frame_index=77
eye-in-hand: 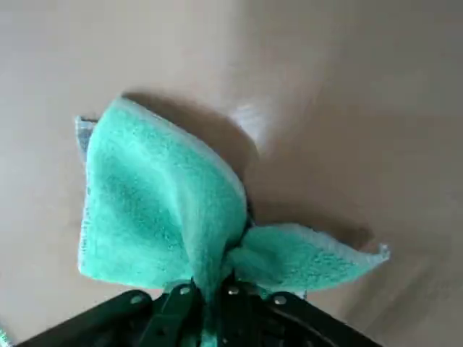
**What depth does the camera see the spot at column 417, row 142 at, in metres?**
0.115 m.

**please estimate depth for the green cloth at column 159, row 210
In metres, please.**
0.139 m.

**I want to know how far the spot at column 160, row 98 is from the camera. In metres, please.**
0.140 m.

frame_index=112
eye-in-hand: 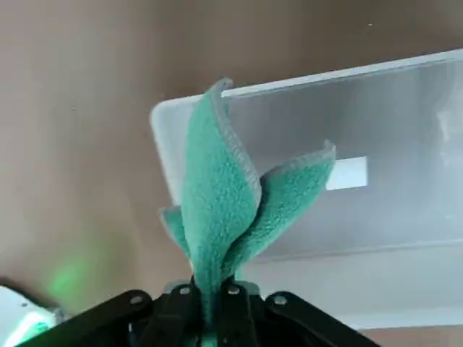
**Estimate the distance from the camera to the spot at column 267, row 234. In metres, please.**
0.130 m.

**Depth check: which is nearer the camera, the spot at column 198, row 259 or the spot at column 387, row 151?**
The spot at column 198, row 259.

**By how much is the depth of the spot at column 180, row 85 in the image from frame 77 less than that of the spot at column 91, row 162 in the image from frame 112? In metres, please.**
0.206 m.

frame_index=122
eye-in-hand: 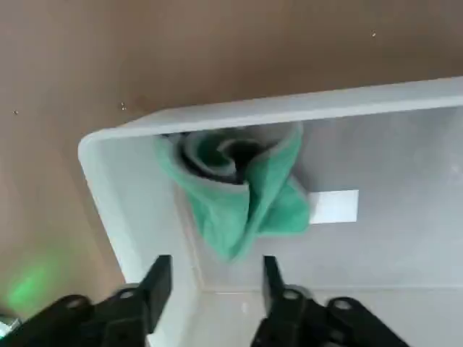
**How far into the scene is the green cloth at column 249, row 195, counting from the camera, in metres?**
0.232 m.

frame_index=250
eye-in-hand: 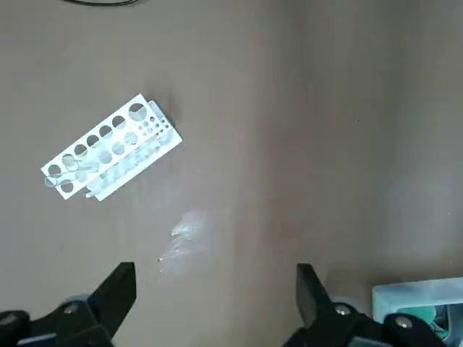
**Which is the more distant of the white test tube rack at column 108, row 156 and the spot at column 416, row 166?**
The spot at column 416, row 166.

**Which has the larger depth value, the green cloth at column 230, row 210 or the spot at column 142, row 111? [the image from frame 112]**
The spot at column 142, row 111.

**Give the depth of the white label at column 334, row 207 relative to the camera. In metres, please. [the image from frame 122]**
0.272 m.

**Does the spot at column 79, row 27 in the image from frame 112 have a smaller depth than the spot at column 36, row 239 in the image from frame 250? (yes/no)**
Yes.

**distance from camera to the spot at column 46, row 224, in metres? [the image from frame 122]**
0.329 m.

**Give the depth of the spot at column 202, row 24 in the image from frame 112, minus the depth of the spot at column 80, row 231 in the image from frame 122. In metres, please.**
-0.060 m.

